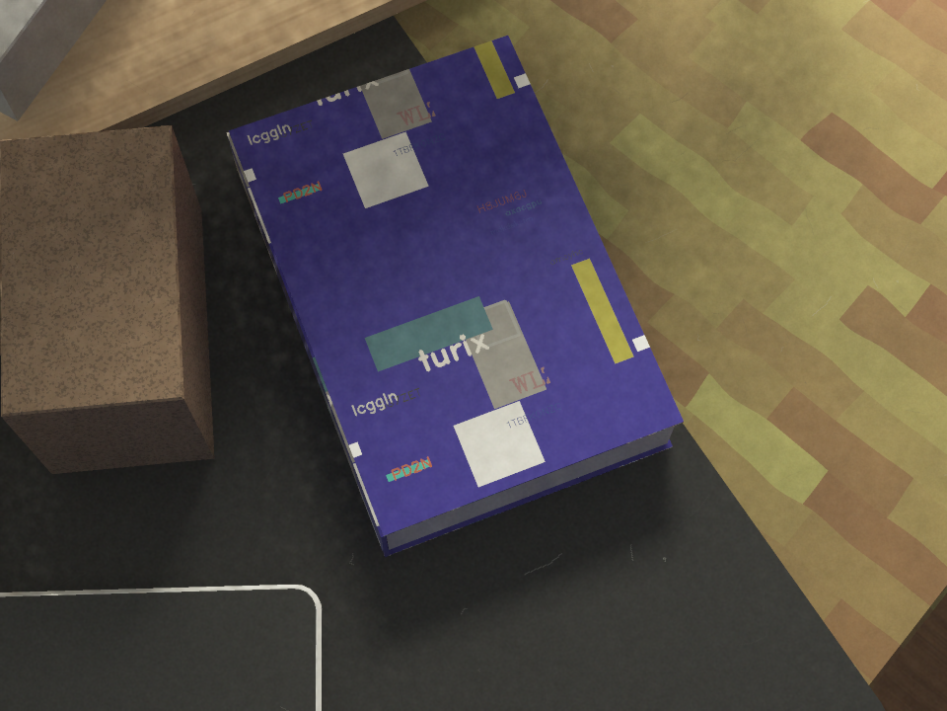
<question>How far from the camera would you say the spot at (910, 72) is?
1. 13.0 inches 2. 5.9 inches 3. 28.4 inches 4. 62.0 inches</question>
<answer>3</answer>
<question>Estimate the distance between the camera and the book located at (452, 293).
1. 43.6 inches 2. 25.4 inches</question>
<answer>2</answer>
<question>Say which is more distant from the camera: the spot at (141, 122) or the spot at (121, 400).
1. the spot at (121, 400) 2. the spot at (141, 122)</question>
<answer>2</answer>
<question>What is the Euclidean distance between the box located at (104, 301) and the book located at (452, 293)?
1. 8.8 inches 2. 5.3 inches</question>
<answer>2</answer>
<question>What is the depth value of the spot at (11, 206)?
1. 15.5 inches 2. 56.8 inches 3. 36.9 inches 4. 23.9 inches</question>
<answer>4</answer>
